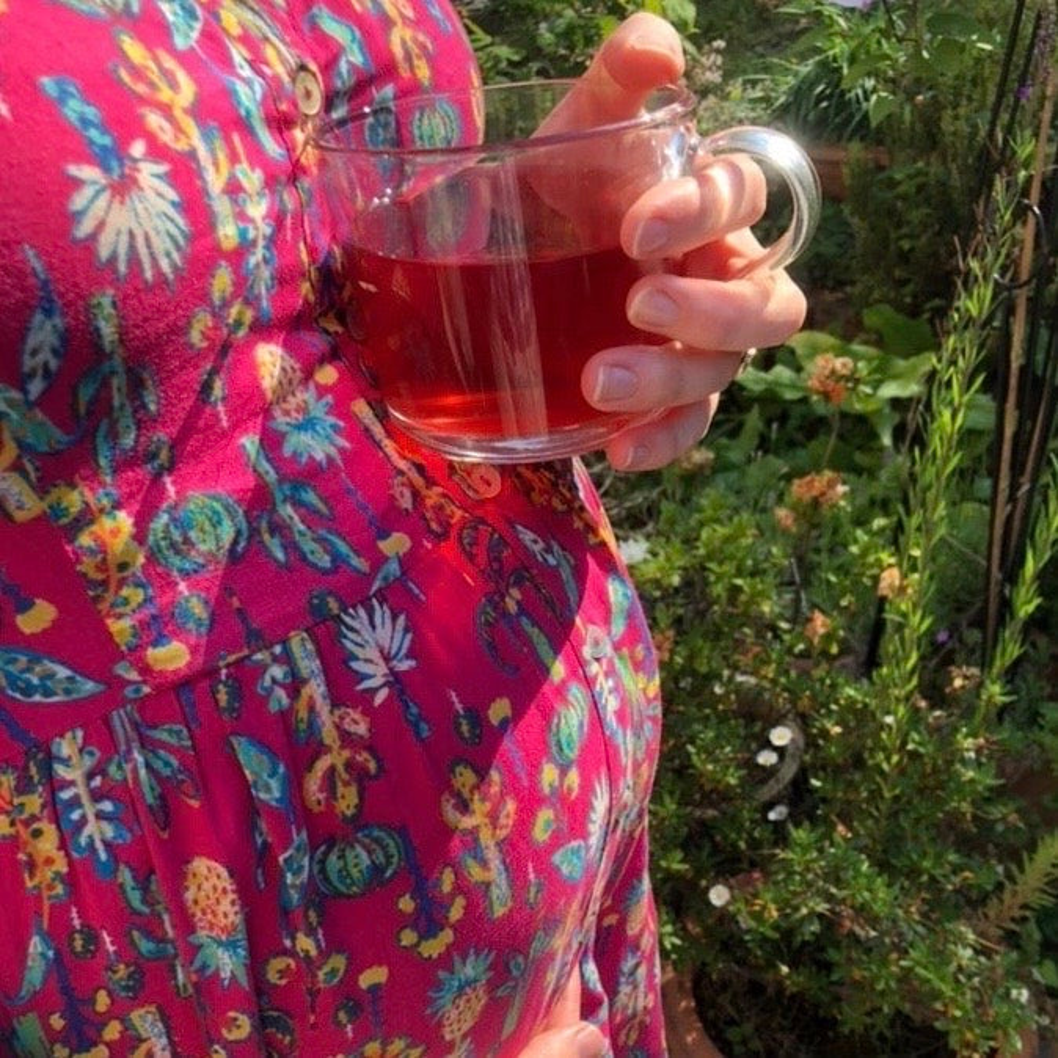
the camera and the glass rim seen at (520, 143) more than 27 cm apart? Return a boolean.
True
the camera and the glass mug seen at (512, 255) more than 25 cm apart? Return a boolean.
True
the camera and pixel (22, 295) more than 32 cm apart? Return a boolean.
True
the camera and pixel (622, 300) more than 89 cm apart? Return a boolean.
False
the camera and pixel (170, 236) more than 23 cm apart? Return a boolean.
True
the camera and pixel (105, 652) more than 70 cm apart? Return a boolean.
False
